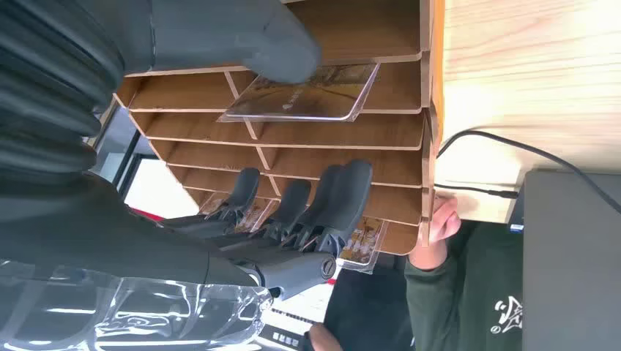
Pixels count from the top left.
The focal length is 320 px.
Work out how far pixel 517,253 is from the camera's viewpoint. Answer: Approx. 576 mm.
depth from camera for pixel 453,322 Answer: Approx. 606 mm.
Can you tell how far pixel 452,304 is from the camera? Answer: Approx. 607 mm.
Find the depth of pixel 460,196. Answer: Approx. 446 mm.
